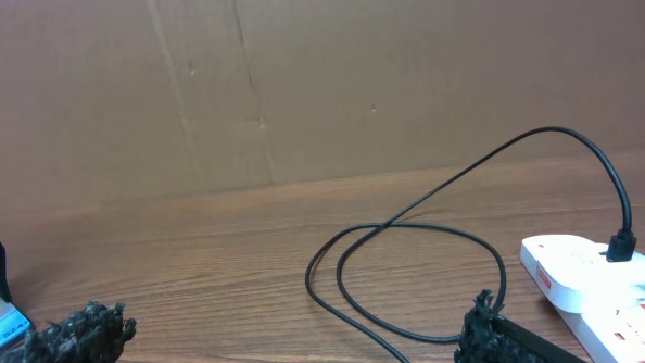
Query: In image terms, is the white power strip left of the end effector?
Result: no
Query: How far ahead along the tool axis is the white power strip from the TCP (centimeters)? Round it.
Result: 13 centimetres
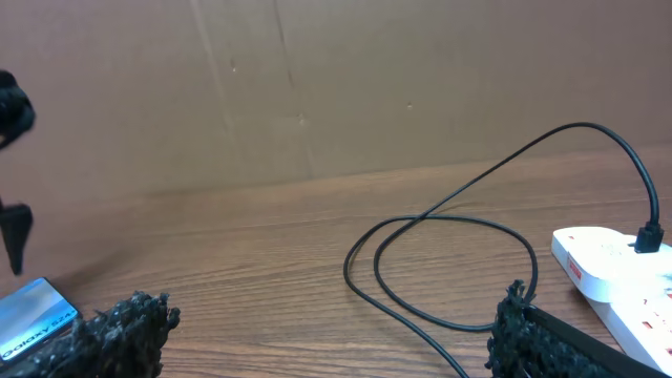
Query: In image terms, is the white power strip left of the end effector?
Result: no
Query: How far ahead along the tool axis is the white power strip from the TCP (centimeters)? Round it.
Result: 13 centimetres
